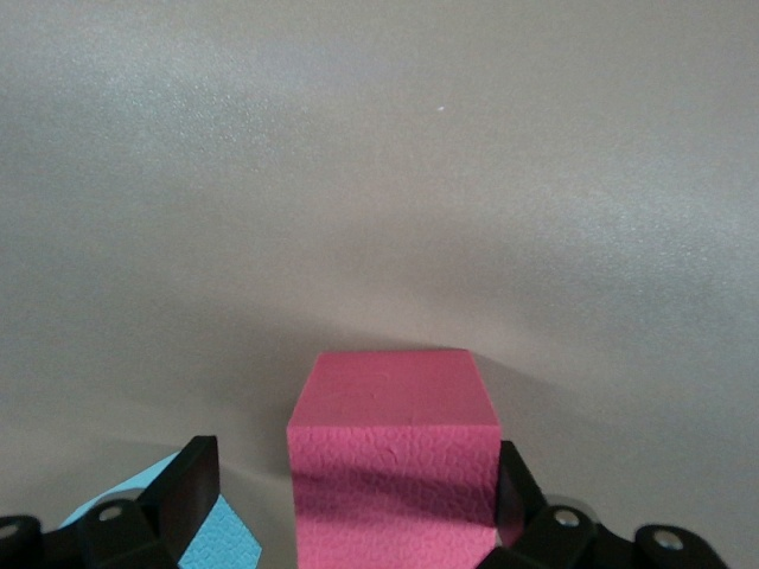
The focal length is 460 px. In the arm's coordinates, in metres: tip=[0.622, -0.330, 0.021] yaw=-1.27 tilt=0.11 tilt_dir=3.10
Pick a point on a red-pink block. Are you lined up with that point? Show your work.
Red-pink block: pixel (394, 455)
Going straight down, the gripper lands at: (354, 463)
Error right in the picture ~ 0.015 m
Error up in the picture ~ 0.022 m
Picture right, in the arm's axes = (cos(yaw), sin(yaw)) = (cos(-1.27), sin(-1.27)) = (0.296, -0.955)
Picture up, in the arm's axes = (-sin(yaw), cos(yaw)) = (0.955, 0.296)
Move = error right * picture right + error up * picture up = 0.015 * (0.296, -0.955) + 0.022 * (0.955, 0.296) = (0.025, -0.008) m
Target = tip + move = (0.622, -0.330) + (0.025, -0.008) = (0.647, -0.338) m
Distance to move = sqrt(0.025**2 + (-0.008)**2) = 0.026 m
Lined up (within 0.02 m)? 0.026 >= 0.02, so no
